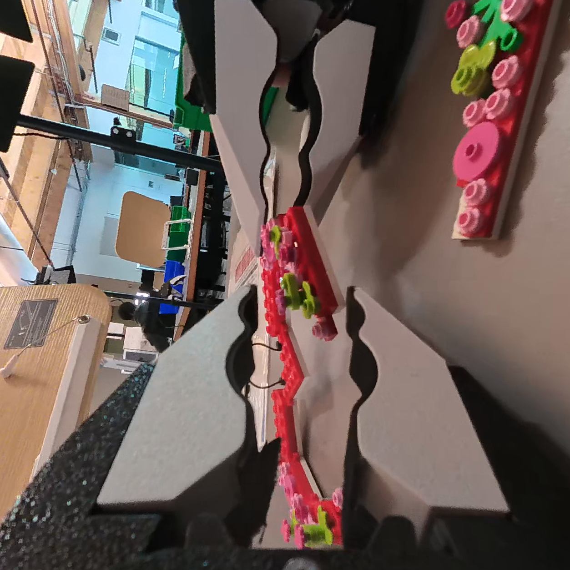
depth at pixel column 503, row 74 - 4.1 inches
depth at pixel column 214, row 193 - 81.1 inches
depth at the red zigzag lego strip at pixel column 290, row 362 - 7.8 inches
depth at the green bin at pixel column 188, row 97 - 7.6 inches
